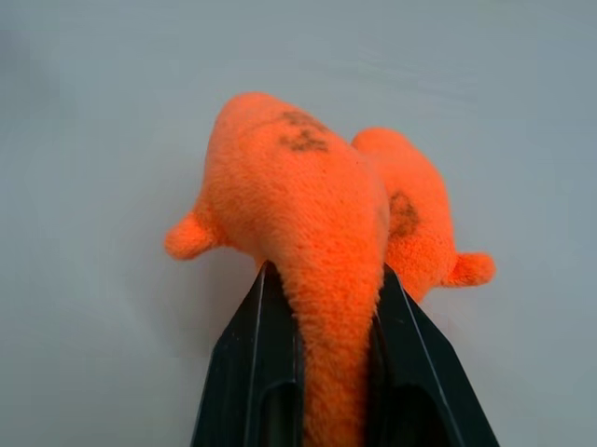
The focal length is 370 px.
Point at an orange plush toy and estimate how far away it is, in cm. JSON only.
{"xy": [425, 261], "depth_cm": 11.1}
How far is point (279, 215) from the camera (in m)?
0.08
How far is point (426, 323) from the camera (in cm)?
6.5
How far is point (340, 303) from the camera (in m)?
0.06
